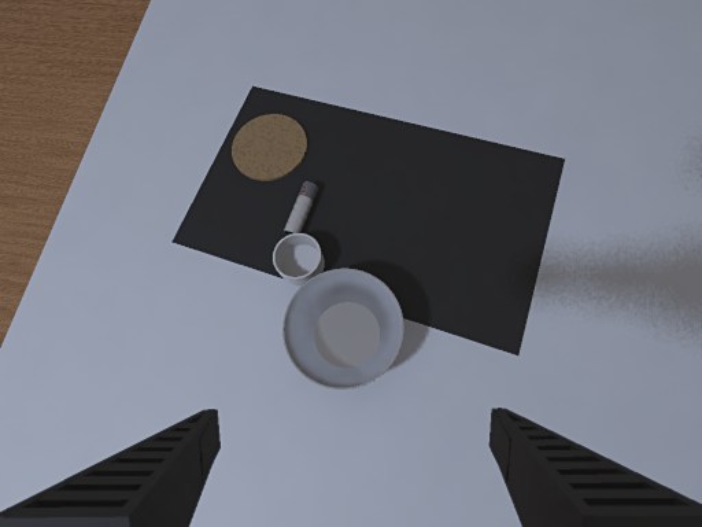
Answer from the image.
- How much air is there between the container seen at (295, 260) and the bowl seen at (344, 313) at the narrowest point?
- ~1.3 centimetres
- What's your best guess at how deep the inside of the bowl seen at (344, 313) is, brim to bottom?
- ~4.2 centimetres
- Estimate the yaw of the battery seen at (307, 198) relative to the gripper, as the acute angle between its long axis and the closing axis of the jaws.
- ~71°
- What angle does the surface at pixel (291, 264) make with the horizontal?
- ~0°
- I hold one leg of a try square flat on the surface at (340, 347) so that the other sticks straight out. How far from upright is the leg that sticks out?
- ~0°
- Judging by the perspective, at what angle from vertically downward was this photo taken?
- ~20°
